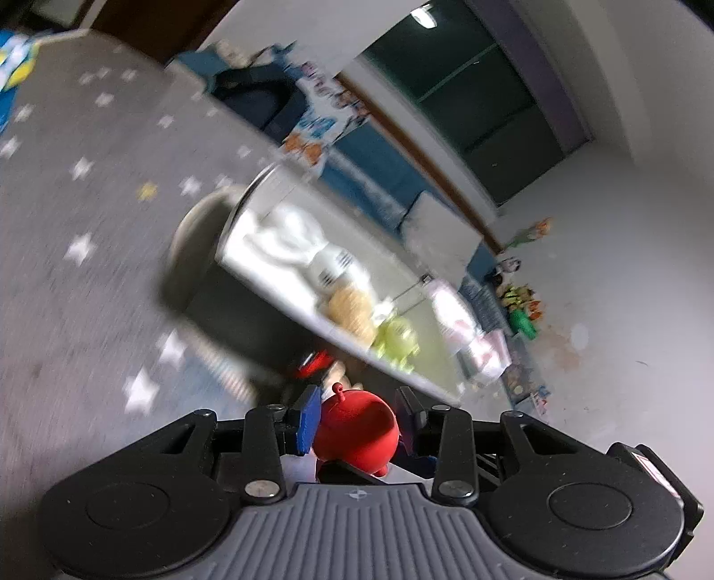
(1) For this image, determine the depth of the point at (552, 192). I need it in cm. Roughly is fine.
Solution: 261cm.
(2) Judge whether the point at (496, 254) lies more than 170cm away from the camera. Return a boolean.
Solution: True
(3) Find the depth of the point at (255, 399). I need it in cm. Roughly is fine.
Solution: 24cm.
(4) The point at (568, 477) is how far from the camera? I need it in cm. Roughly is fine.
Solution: 6cm.
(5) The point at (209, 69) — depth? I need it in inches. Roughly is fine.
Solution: 35in.
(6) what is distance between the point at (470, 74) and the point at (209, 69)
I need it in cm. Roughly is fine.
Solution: 220cm.
